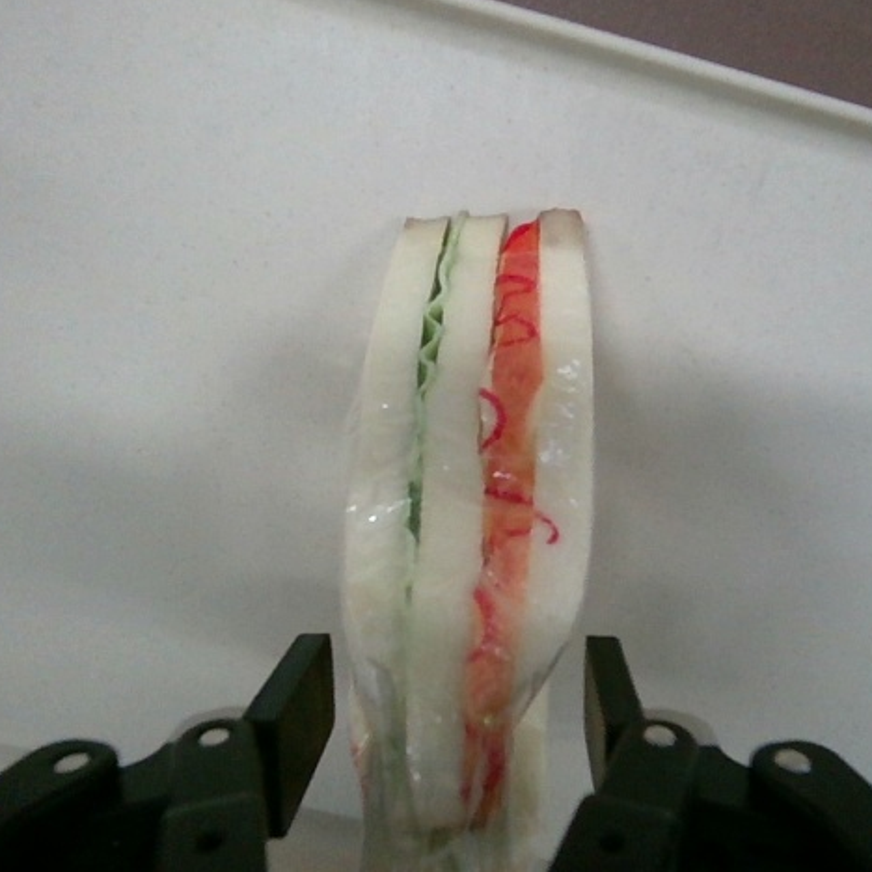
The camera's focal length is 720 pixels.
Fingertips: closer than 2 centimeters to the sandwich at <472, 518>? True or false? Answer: false
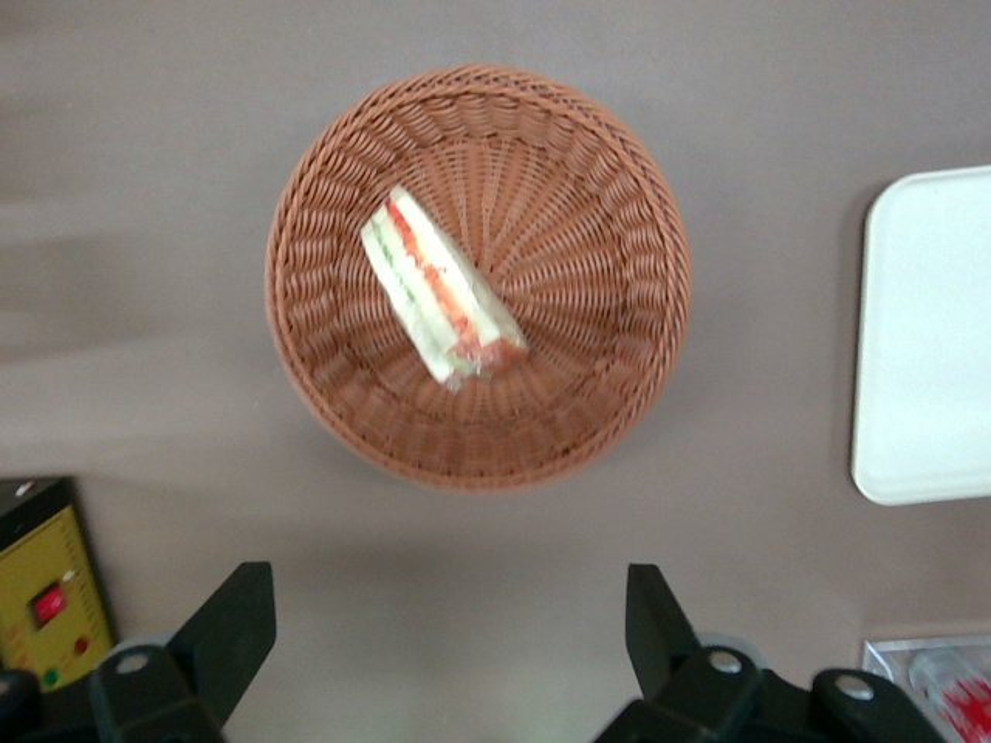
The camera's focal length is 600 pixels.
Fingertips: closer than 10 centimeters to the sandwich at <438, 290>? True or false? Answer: false
